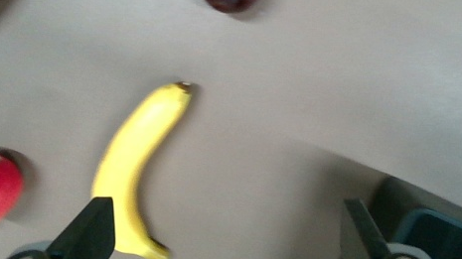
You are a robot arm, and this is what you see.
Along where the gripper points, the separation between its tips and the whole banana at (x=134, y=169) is 8.0 in.
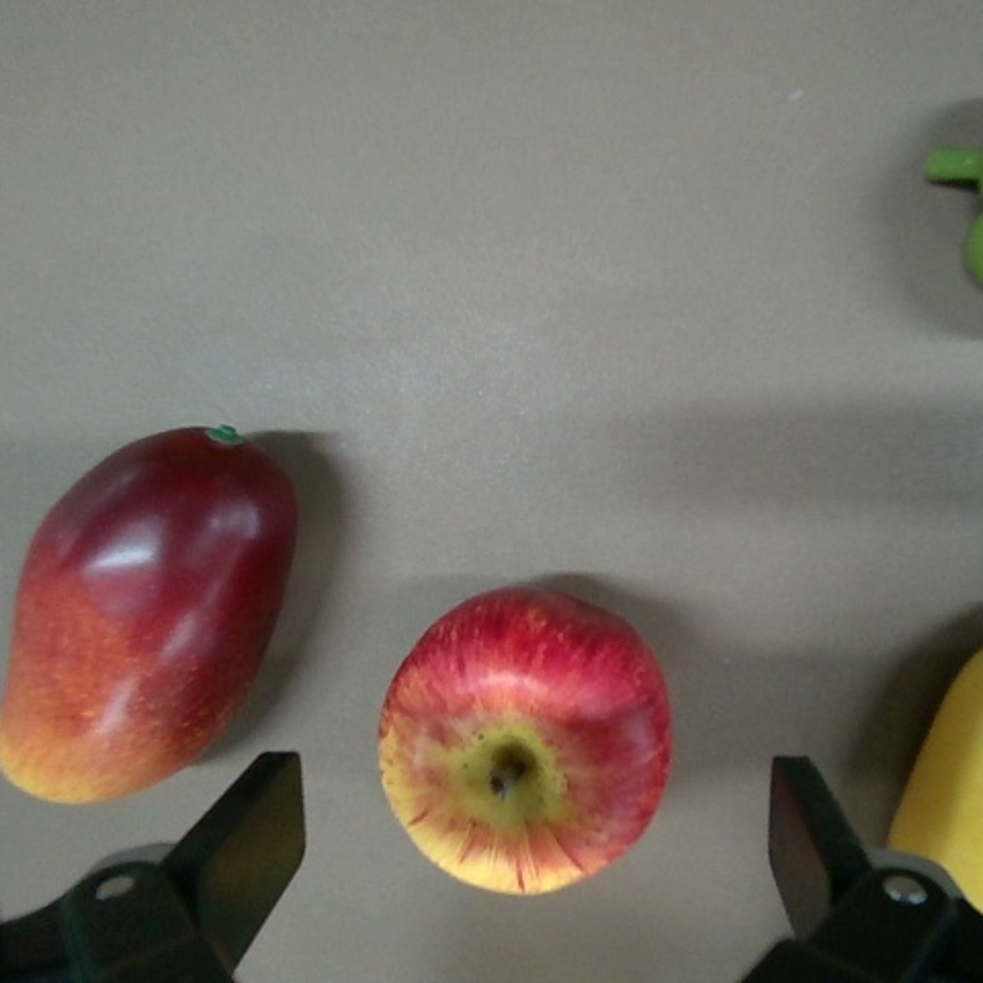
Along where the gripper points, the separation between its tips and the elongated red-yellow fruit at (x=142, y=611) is 1.4 in.
